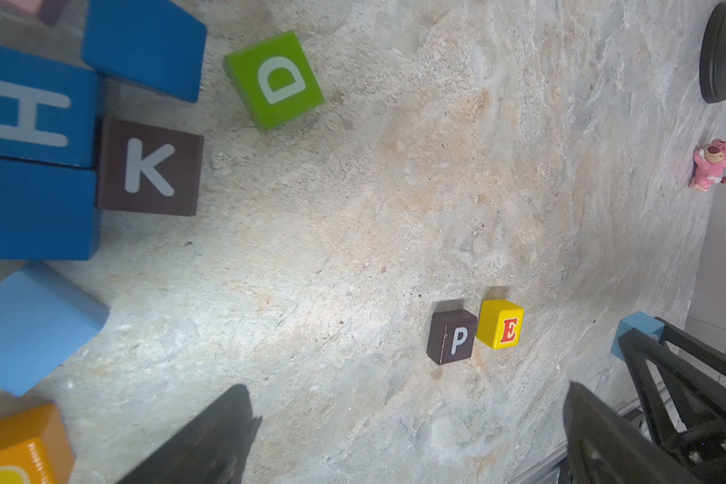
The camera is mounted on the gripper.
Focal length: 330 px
If the wrist camera rolled 180 degrees about its lens axis, on which side of the yellow block seen at (502, 314) would the green block seen at (269, 70) appear, right or left?
right
Suppose a person claims the yellow block seen at (502, 314) is farther from the lens than the green block seen at (269, 70). Is that person right or wrong?
right
Would the camera flash's light be stronger by the time it reached the green block seen at (269, 70) than at the yellow block seen at (502, 314)?
yes
Where would you grab the cube seen at (30, 101), its left or right side, to pull it in toward the middle of the image?
right
Where would the yellow block seen at (502, 314) land, top or bottom, once the image is given a quarter-turn counterclockwise?
top
Which way could the cube seen at (30, 101) slide in the image and risk hitting the green block seen at (269, 70), right or left?
right
